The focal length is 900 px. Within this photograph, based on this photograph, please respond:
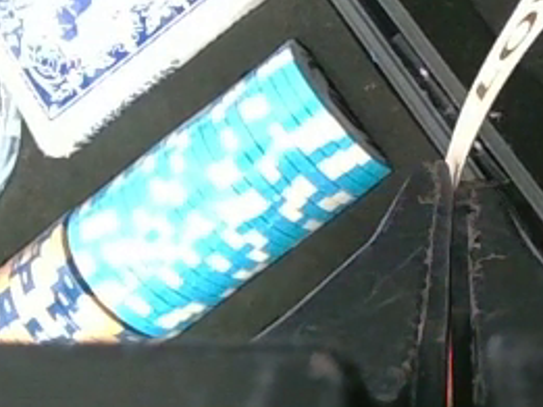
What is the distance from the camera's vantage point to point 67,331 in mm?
221

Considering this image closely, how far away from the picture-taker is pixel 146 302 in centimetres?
21.7

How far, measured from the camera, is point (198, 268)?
0.213 meters

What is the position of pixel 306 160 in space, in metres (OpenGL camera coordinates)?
(0.008, 0.009, -0.200)

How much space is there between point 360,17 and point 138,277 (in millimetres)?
77

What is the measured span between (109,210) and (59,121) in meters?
0.030

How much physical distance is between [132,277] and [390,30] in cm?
8.1

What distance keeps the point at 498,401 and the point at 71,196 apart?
0.209 m

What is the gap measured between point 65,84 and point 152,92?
0.021 meters

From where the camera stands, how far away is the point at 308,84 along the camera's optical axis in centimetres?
19.9

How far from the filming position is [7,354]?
3.9cm

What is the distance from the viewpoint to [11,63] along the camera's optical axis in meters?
0.237

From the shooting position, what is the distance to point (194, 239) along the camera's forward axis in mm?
210

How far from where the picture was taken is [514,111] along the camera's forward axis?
0.196 meters

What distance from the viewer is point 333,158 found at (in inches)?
7.87

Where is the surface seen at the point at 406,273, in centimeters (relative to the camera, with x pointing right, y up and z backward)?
(1.5, -0.8, -9.9)

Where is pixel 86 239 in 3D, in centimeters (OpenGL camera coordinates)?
(-4.0, -0.7, -21.9)

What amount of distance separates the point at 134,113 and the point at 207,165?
3.2 centimetres
